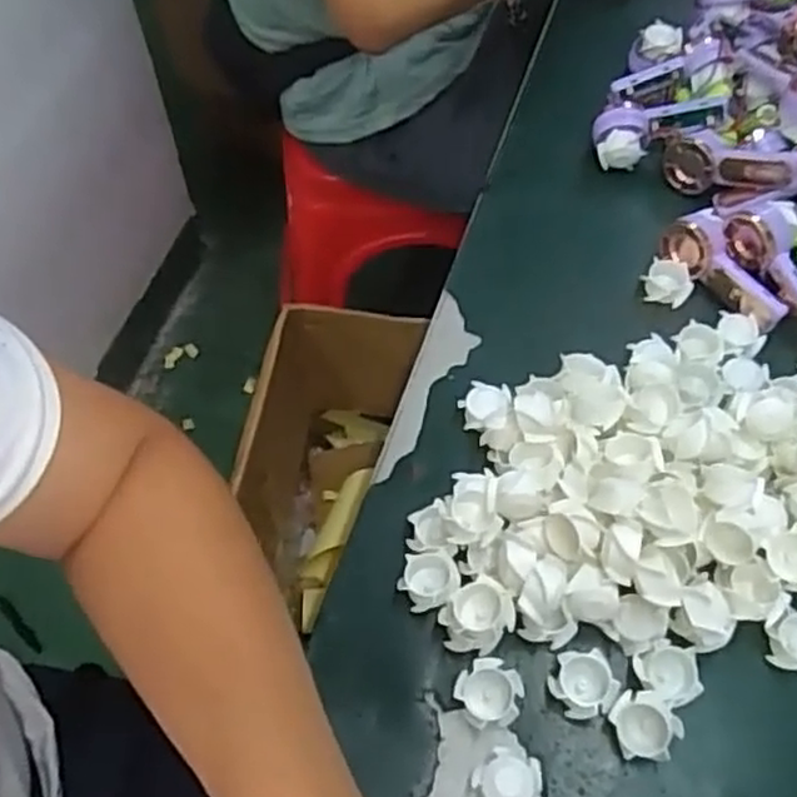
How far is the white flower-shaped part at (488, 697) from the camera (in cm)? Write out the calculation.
Edges: (452, 692), (524, 692)
True size ≈ 3.5 cm
Size in pixels = 524 − 452 = 72 px
Focal length ≈ 860 px
Depth = focal length × true size / size in pixels = 860 × 3.5 / 72 = 41.8 cm
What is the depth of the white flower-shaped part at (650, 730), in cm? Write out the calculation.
Edges: (609, 721), (682, 722)
True size ≈ 3.5 cm
Size in pixels = √((682 − 609)² + (722 − 721)²) = 73 px
Depth = focal length × true size / size in pixels = 860 × 3.5 / 73 = 41.2 cm
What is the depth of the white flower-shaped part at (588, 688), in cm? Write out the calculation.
Edges: (547, 684), (620, 684)
True size ≈ 3.7 cm
Size in pixels = 620 − 547 = 73 px
Depth = focal length × true size / size in pixels = 860 × 3.7 / 73 = 43.6 cm
